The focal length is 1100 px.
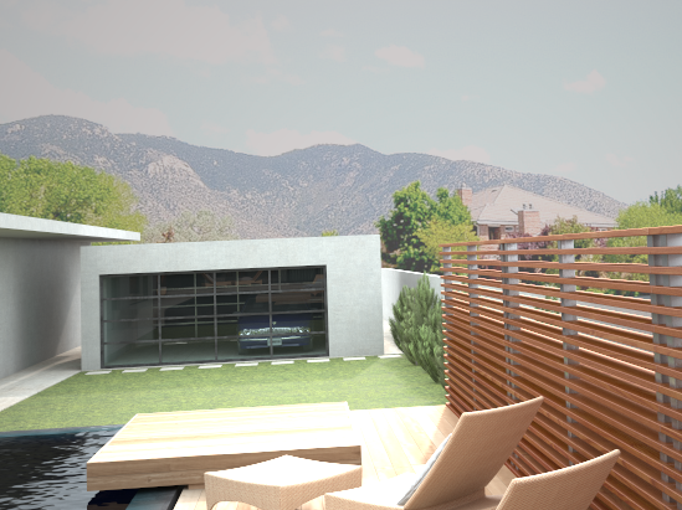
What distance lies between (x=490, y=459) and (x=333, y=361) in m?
18.6

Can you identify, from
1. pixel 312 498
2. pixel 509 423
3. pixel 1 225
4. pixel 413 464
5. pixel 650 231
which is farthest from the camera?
pixel 1 225

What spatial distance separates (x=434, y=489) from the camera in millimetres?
6110

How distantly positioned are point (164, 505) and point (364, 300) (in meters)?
17.9

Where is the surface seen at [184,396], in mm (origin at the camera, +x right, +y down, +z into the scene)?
(-2662, 2405, 19532)

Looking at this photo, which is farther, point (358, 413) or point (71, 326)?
point (71, 326)

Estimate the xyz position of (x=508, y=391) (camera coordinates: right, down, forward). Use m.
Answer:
(1.26, 1.02, 8.32)

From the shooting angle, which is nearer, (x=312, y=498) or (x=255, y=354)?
(x=312, y=498)

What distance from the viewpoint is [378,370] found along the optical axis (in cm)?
2231

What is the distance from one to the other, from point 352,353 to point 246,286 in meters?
2.89

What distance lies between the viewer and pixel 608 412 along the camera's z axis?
5.76 metres

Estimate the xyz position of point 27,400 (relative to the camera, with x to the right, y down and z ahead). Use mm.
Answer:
(-5480, 2519, 20262)

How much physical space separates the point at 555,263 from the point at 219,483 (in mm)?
2609

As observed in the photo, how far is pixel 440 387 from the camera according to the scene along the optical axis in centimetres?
1879

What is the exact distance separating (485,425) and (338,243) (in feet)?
65.2

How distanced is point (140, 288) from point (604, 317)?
21.0 metres

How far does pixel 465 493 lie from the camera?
6421 millimetres

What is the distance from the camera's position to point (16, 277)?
85.3 feet

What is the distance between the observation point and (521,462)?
813cm

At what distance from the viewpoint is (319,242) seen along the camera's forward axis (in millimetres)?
25760

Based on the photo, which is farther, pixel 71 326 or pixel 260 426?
pixel 71 326

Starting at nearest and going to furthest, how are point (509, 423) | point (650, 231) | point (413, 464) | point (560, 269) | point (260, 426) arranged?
point (650, 231) < point (509, 423) < point (560, 269) < point (413, 464) < point (260, 426)

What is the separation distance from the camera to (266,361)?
25.6 metres
